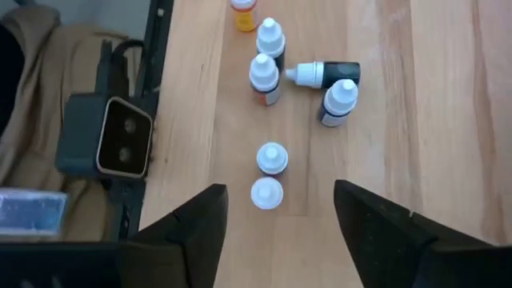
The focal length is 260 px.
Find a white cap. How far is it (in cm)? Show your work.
Location: (267, 188)
Opposite edges: (267, 177), (267, 209)
Size in pixels = 209 - 177 = 32 px
Real size ~ 1.8 cm
Depth = focal length * real size / size in pixels = 260 * 1.8 / 32 = 14.6 cm
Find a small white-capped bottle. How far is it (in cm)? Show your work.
Location: (270, 41)
Opposite edges: (257, 45), (285, 45)
Size in pixels = 285 - 257 = 28 px
Real size ~ 1.8 cm
Depth = focal length * real size / size in pixels = 260 * 1.8 / 28 = 16.7 cm
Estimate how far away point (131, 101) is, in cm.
19.1
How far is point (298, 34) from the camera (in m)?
0.195
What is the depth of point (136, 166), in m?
0.165
